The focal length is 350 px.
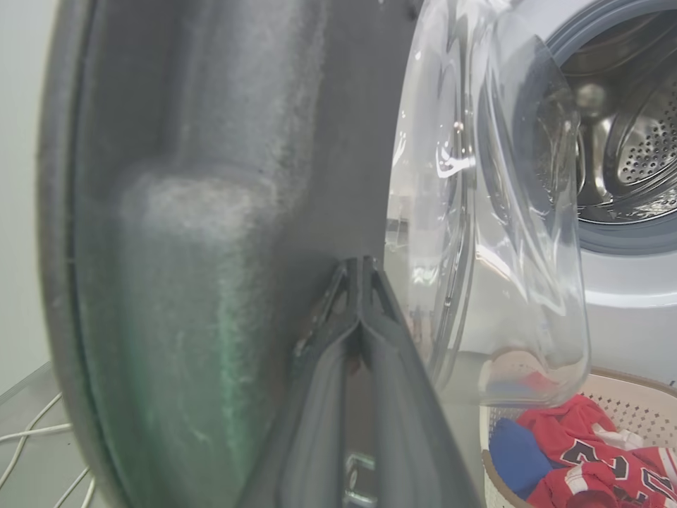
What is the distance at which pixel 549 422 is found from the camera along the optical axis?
0.497 m

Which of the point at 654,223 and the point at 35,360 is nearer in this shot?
the point at 654,223

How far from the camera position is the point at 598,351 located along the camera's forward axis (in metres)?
0.526

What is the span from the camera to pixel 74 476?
643 millimetres

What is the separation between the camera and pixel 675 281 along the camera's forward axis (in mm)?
441

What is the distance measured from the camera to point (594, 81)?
39.4cm

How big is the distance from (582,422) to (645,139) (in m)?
0.418

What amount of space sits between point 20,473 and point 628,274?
110.0 centimetres

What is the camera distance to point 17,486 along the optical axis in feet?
2.093

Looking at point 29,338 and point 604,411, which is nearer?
point 604,411

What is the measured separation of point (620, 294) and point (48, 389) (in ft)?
3.808

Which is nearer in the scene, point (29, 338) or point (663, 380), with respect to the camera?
point (663, 380)

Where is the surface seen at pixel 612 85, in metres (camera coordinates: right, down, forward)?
(0.346, -0.214, 0.388)

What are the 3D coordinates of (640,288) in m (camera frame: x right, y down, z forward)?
(0.453, 0.053, 0.466)

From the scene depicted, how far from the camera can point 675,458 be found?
413mm

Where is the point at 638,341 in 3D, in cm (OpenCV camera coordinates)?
(47.2, 13.9, 49.1)

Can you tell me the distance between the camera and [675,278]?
17.29 inches

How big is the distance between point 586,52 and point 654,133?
148 mm

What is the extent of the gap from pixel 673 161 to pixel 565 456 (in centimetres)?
43.5

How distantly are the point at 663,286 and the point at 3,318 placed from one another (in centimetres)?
113.6

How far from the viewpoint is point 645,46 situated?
0.343m
